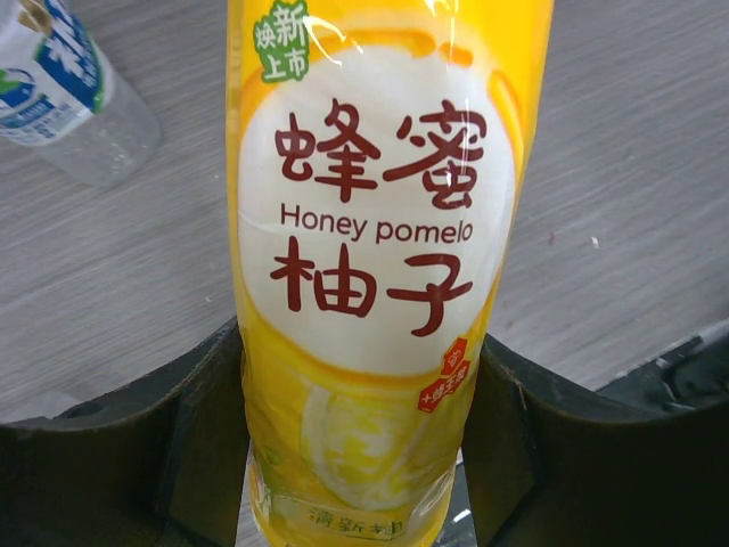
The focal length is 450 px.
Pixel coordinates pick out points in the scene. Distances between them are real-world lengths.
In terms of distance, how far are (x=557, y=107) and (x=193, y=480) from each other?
35.9 centimetres

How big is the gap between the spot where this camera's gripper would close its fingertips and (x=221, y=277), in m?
0.182

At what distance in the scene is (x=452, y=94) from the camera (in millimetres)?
64

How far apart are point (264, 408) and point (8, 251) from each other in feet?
0.963

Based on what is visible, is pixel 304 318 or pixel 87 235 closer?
pixel 304 318

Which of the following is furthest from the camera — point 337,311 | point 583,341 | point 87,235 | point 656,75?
point 656,75

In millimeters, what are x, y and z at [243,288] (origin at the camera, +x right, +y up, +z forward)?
(-23, -2, 84)

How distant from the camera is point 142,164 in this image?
30.6 centimetres

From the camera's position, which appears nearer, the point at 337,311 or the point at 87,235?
the point at 337,311

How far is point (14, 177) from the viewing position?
29.6cm

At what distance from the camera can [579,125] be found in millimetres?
345

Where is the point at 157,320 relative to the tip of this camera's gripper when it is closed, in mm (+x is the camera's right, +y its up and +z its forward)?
(-135, -12, 147)

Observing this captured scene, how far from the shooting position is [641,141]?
350mm

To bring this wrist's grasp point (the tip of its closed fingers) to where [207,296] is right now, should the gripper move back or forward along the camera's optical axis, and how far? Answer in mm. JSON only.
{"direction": "forward", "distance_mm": 153}

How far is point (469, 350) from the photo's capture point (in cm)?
8.5

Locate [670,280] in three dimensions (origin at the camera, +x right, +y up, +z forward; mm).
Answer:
(234, -4, 340)

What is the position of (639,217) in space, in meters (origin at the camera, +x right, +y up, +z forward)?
(0.212, 0.046, 0.343)

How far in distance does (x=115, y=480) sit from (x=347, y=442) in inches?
1.65

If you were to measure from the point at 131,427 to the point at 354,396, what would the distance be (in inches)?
1.47

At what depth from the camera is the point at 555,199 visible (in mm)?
337

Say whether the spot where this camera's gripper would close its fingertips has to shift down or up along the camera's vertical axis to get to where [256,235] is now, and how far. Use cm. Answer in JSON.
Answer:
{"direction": "up", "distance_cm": 2.5}

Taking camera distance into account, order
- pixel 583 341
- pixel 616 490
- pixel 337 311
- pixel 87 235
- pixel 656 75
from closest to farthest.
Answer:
pixel 616 490, pixel 337 311, pixel 87 235, pixel 583 341, pixel 656 75

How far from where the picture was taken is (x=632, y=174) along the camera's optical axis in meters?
0.346

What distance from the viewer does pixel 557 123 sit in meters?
0.343

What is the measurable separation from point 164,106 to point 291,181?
0.961 ft

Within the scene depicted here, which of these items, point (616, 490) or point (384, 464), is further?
point (384, 464)

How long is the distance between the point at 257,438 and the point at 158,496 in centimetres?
3.0
